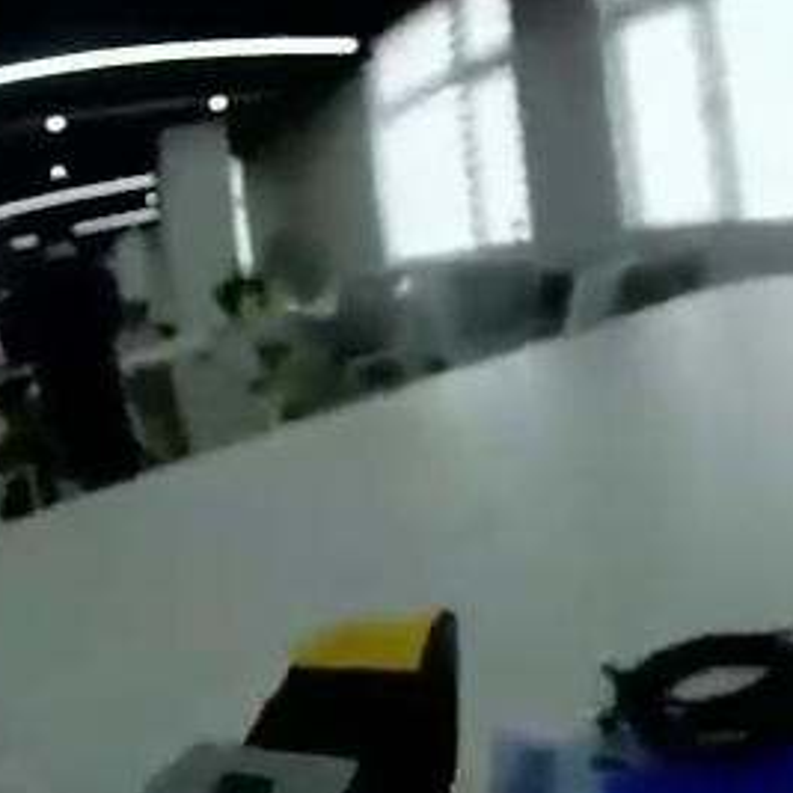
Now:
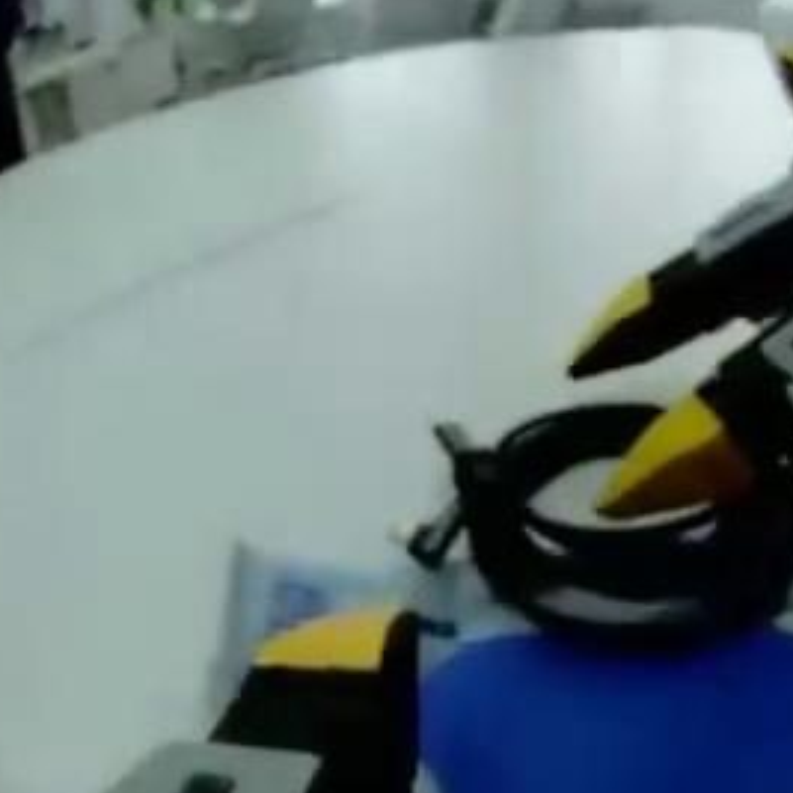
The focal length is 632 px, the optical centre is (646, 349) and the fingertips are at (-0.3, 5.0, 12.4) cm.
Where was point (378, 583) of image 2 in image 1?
[582, 741]
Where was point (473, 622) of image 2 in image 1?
[636, 759]
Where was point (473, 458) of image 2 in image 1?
[627, 676]
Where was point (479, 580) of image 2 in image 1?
[637, 741]
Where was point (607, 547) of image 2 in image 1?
[710, 707]
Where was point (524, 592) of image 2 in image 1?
[664, 741]
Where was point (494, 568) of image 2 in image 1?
[645, 733]
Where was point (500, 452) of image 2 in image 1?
[644, 670]
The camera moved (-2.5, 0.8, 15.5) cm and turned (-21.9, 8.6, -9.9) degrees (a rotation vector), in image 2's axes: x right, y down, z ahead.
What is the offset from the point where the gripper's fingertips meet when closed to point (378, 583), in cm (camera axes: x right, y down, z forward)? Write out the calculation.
Same point in image 1: (582, 741)
Lens distortion: too large to triangulate
Depth ≈ 15.8 cm
Right of the camera ≈ -7.6 cm
Down from the camera ≈ 6.6 cm
Offset = (right, down, depth) - fingertips = (-7.6, 6.6, 15.8) - (-0.3, 5.0, 12.4) = (-7.3, 1.6, 3.4) cm
Is that point where the fingertips would close? no
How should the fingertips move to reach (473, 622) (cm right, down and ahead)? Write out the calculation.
Same point in image 1: (636, 759)
Lens distortion: too large to triangulate
Depth ≈ 15.5 cm
Right of the camera ≈ -4.7 cm
Down from the camera ≈ 7.4 cm
Offset = (right, down, depth) - fingertips = (-4.7, 7.4, 15.5) - (-0.3, 5.0, 12.4) = (-4.4, 2.4, 3.1) cm
Is that point where the fingertips would close? no
